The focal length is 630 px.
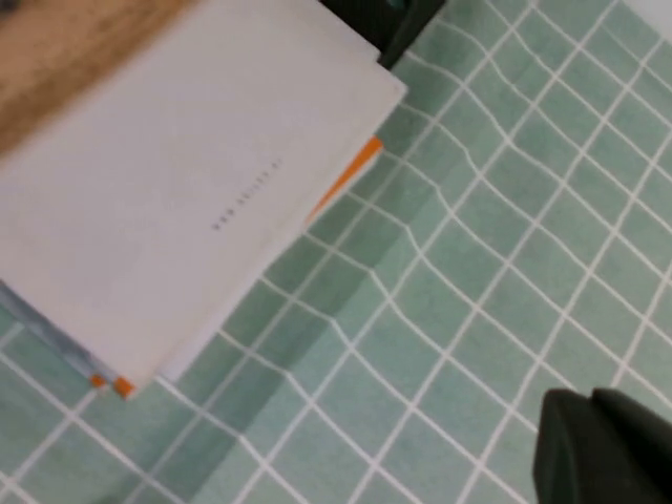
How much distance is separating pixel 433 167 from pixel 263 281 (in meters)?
0.136

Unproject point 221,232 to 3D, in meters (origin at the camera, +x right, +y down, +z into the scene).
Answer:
(-0.048, -0.013, 0.288)

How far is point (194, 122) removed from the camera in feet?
0.985

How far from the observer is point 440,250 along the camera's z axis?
39.8 cm

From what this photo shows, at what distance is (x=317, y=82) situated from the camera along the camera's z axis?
0.329m

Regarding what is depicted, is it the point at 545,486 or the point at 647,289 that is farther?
the point at 647,289

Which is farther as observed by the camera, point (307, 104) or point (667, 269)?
point (667, 269)

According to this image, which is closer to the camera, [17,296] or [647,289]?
[17,296]

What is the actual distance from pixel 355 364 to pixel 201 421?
0.090 meters

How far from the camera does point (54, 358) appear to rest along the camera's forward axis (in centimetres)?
31.1

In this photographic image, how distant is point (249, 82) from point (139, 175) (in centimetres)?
7.5

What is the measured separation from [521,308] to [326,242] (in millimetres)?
134

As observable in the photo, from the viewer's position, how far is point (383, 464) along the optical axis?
345 mm

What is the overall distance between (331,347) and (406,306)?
5.5cm

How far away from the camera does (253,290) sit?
351mm

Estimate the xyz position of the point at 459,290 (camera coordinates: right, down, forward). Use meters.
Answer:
(0.082, 0.019, 0.394)

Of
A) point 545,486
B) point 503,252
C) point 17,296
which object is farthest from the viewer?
point 503,252

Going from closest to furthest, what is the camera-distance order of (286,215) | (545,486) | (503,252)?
(545,486), (286,215), (503,252)

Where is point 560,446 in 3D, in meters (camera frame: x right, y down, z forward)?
(0.036, 0.029, 0.099)

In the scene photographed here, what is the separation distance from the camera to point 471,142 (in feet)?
1.403

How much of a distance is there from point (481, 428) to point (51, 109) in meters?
0.281

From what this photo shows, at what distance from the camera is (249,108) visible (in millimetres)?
311

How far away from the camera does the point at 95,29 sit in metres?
0.298
